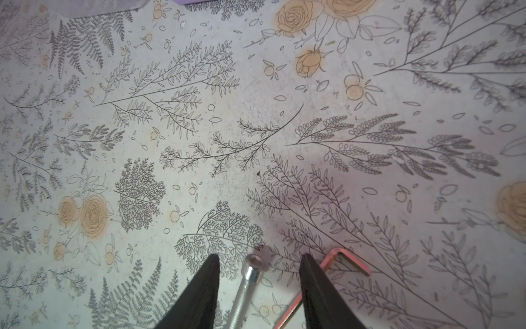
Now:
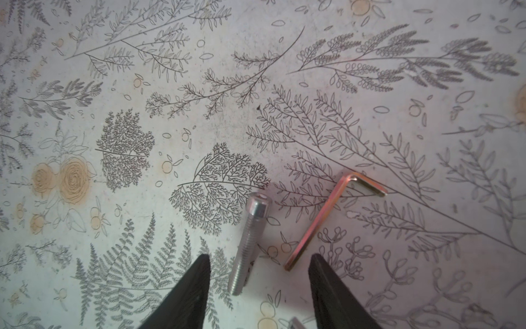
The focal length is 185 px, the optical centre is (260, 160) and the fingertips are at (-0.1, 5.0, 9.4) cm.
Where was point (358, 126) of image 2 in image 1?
[348, 203]
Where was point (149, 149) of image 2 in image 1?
[160, 197]
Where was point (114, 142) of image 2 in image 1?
[130, 187]
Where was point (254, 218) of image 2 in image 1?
[248, 283]
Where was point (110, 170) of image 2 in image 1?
[125, 212]
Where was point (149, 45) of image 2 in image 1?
[166, 103]
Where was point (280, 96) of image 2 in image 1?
[278, 165]
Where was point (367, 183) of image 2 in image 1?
[353, 261]
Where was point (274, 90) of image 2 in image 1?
[273, 158]
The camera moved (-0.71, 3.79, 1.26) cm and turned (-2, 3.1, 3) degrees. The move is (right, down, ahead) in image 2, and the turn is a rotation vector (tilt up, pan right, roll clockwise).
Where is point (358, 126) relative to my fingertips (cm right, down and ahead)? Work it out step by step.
Same point in image 1: (348, 203)
Lens distortion: small
Corrected for the turn = (348, 203) rotated by (2, -3.1, -3) degrees = (337, 191)
Parallax in y = 191 - 126 = 65 px
Pixels from centre = 191 - 160 = 31 px
Depth = (focal length × move down - pixels from centre × move ahead) / parallax = (185 × 3.79 - 31 × 1.26) / 65 = (701.15 - 39.06) / 65 = 662.09 / 65 = 10.2 cm
Right of the camera ≈ 5.4 cm
Down from the camera ≈ -1.7 cm
Offset = (right, down, depth) - fingertips = (5.4, -1.7, 10.2) - (-0.1, 5.0, 9.4) = (5.5, -6.7, 0.8) cm
Would the fingertips close on that exact spot? no
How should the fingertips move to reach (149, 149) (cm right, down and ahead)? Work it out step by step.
Same point in image 1: (160, 197)
Lens distortion: small
Corrected for the turn = (160, 197) rotated by (2, -3.1, -3) degrees = (149, 197)
Parallax in y = 197 - 149 = 48 px
Pixels from centre = 197 - 160 = 37 px
Depth = (focal length × move down - pixels from centre × move ahead) / parallax = (185 × 3.79 - 37 × 1.26) / 48 = (701.15 - 46.62) / 48 = 654.53 / 48 = 13.6 cm
Right of the camera = (x - centre x) × depth / focal length = (149 - 260) × 13.6 / 185 = -8.2 cm
Down from the camera = (y - centre y) × depth / focal length = (149 - 160) × 13.6 / 185 = -0.8 cm
Offset = (right, down, depth) - fingertips = (-8.2, -0.8, 13.6) - (-0.1, 5.0, 9.4) = (-8.1, -5.8, 4.2) cm
Would the fingertips close on that exact spot? no
